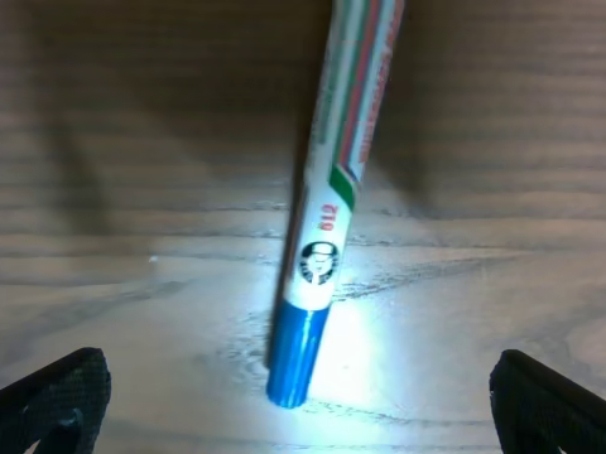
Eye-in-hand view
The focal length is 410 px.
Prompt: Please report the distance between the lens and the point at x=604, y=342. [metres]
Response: 0.152 metres

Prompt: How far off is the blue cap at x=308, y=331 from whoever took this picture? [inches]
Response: 4.7 inches

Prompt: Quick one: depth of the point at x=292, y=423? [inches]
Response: 6.0 inches

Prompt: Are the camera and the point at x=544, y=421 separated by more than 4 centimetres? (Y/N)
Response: Y

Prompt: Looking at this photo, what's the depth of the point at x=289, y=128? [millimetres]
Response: 112 millimetres

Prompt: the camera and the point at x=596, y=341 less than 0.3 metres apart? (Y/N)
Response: Y

